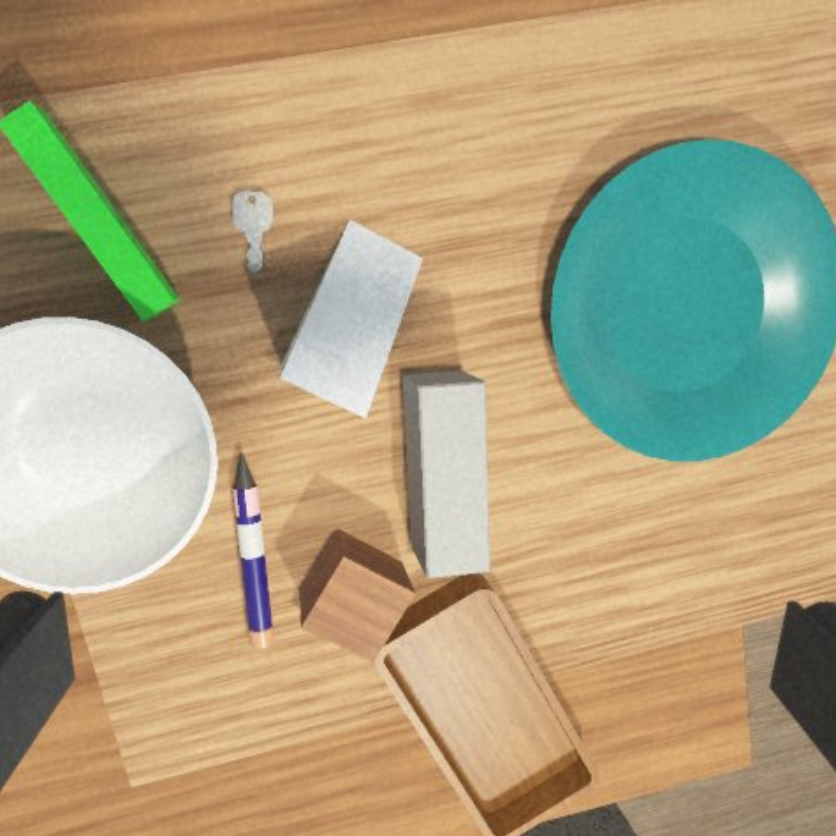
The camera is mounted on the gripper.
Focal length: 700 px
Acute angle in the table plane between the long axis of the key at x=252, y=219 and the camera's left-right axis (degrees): 89
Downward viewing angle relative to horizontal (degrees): 75
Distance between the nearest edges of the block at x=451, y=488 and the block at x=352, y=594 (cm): 1.1
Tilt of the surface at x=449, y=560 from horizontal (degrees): 0
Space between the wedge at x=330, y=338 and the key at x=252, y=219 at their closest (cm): 2.9
